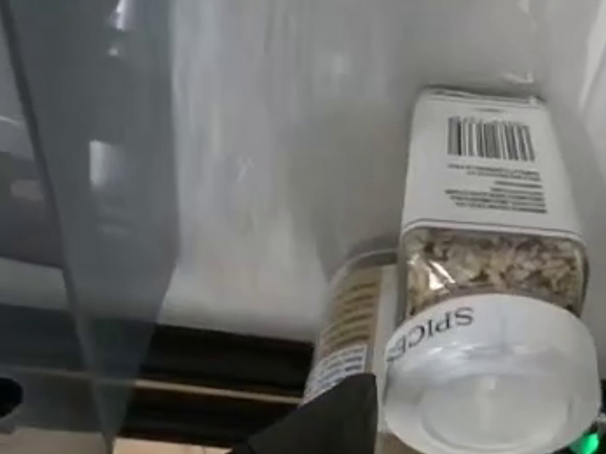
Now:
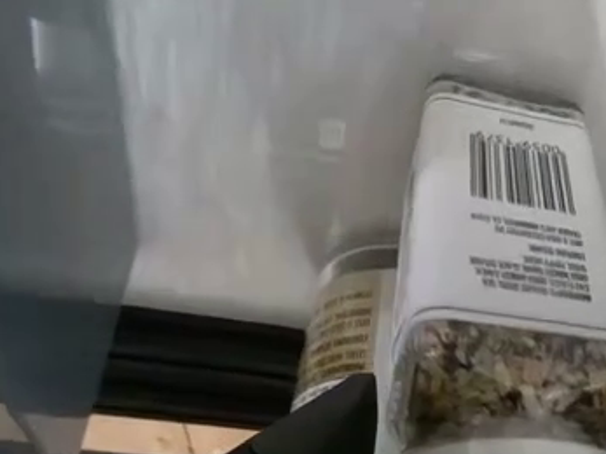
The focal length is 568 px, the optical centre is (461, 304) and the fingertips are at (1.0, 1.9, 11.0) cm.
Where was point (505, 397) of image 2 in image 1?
[475, 278]
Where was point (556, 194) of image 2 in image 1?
[519, 150]
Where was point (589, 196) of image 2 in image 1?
[548, 151]
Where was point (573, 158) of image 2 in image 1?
[535, 128]
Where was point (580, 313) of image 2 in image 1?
[537, 220]
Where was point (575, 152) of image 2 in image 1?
[537, 125]
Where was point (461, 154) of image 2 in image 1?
[441, 129]
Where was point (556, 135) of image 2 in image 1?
[521, 115]
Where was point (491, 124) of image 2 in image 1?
[467, 111]
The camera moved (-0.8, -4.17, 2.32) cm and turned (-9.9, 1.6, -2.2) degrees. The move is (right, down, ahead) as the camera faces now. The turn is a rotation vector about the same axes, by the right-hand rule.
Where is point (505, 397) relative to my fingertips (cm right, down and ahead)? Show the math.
In image 1: (475, 278)
Lens distortion: small
Corrected for the turn = (475, 278) rotated by (9.9, -1.6, 2.2) degrees = (462, 178)
Disparity in y = 178 - 397 = -219 px
Pixels from centre = 178 - 304 = -126 px
Depth = (focal length * move down - pixels from centre * move ahead) / disparity = (568 * (-4.17) - (-126) * 2.32) / (-219) = (-2368.56 - (-292.32)) / (-219) = -2076.24 / (-219) = 9.5 cm
Right of the camera = (x - centre x) * depth / focal length = (505 - 461) * 9.5 / 568 = 0.7 cm
Down from the camera = (y - centre y) * depth / focal length = (397 - 304) * 9.5 / 568 = 1.6 cm
Offset = (right, down, depth) - fingertips = (0.7, 1.6, 9.5) - (1.0, 1.9, 11.0) = (-0.3, -0.3, -1.5) cm
Would the fingertips close on that exact spot? yes
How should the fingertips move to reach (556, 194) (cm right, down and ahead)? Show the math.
In image 1: (519, 150)
Lens distortion: small
Corrected for the turn = (519, 150) rotated by (9.9, -1.6, 2.2) degrees = (514, 41)
Disparity in y = 41 - 194 = -153 px
Pixels from centre = 41 - 304 = -263 px
Depth = (focal length * move down - pixels from centre * move ahead) / disparity = (568 * (-4.17) - (-263) * 2.32) / (-153) = (-2368.56 - (-610.16)) / (-153) = -1758.4 / (-153) = 11.5 cm
Right of the camera = (x - centre x) * depth / focal length = (556 - 461) * 11.5 / 568 = 1.9 cm
Down from the camera = (y - centre y) * depth / focal length = (194 - 304) * 11.5 / 568 = -2.2 cm
Offset = (right, down, depth) - fingertips = (1.9, -2.2, 11.5) - (1.0, 1.9, 11.0) = (0.9, -4.1, 0.5) cm
Would the fingertips close on that exact spot? no
